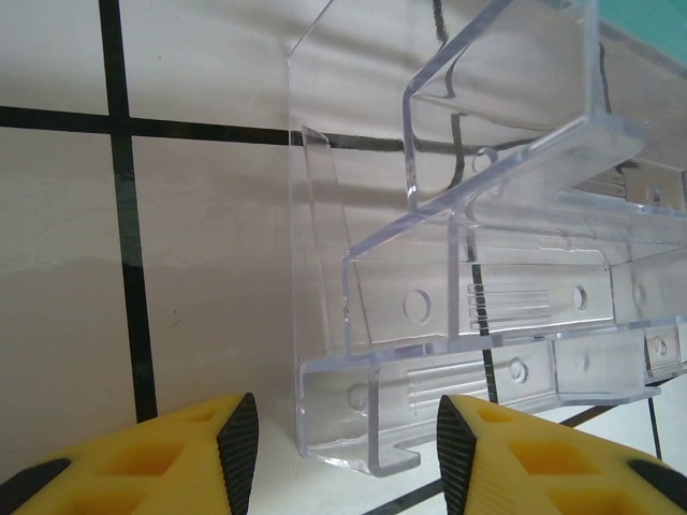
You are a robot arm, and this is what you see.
Order the spot at (x=275, y=180) and the spot at (x=56, y=138) by distance to the camera: which is closest? Answer in a sentence. -> That's the spot at (x=56, y=138).
dist the spot at (x=281, y=352) to the spot at (x=274, y=468) (millimeters)? Roughly is fine. Tell me briefly. -> Estimated: 27 mm.
Distance between the spot at (x=56, y=138) and the spot at (x=382, y=408) please
(in millimeters) Roughly is fine. Answer in a sentence. -> They're about 99 mm apart.
The spot at (x=275, y=180) to the spot at (x=278, y=337), how far (millimeters)? Roughly is fine. Tell me briefly. -> approx 39 mm
Now determine: the spot at (x=651, y=417) or the spot at (x=278, y=337), which is farther from the camera? Tell me briefly. -> The spot at (x=651, y=417).
Is the spot at (x=281, y=352) out past 200 mm from the camera? (yes/no) -> no
How far is the spot at (x=274, y=468) from me, looking through this camera (millimeters)? Roughly is fine. Answer in a sentence. -> That's 99 mm.
